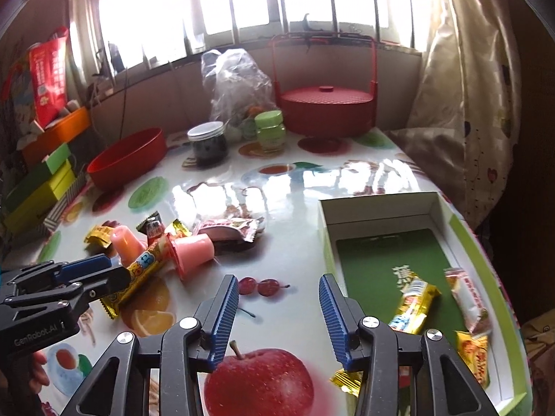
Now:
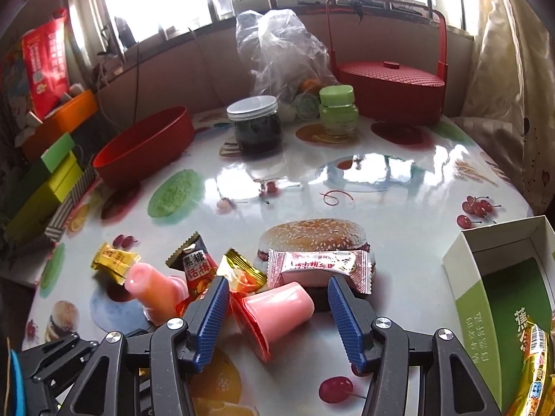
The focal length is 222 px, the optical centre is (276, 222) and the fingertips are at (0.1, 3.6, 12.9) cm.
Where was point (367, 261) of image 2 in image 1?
[254, 224]
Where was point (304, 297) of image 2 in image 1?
[207, 240]
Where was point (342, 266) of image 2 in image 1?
[235, 225]
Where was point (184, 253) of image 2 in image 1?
[147, 222]
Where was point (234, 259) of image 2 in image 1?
[177, 225]
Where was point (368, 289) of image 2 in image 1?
[250, 239]
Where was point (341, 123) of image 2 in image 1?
[270, 140]
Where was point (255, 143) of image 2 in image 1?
[206, 158]
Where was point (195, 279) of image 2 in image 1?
[152, 237]
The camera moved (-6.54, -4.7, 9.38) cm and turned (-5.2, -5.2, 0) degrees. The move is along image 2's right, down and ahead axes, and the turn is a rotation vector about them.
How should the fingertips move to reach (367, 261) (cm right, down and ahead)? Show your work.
Same point in image 1: (254, 224)
Lens distortion: too large to triangulate
Depth ≈ 14.7 cm
Right of the camera ≈ 6.5 cm
Down from the camera ≈ 2.8 cm
Offset = (right, down, depth) - fingertips = (6.5, 2.8, 14.7) - (0.1, 3.6, 12.9) = (6.4, -0.8, 1.8) cm
Would the fingertips close on that exact spot? no
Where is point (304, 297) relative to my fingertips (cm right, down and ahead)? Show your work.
Same point in image 1: (207, 240)
Lens distortion: small
Corrected for the turn = (207, 240) rotated by (5.2, 5.2, 0) degrees = (229, 220)
Parallax in y = 220 - 297 = -77 px
Pixels from centre = 220 - 222 = -2 px
Depth = (focal length * move down - pixels from centre * move ahead) / parallax = (222 * (-4.7) - (-2) * 9.38) / (-77) = (-1043.4 - (-18.76)) / (-77) = -1024.64 / (-77) = 13.3 cm
Right of the camera ≈ 1.7 cm
Down from the camera ≈ 4.7 cm
Offset = (right, down, depth) - fingertips = (1.7, 4.7, 13.3) - (0.1, 3.6, 12.9) = (1.6, 1.1, 0.4) cm
Would the fingertips close on that exact spot? maybe
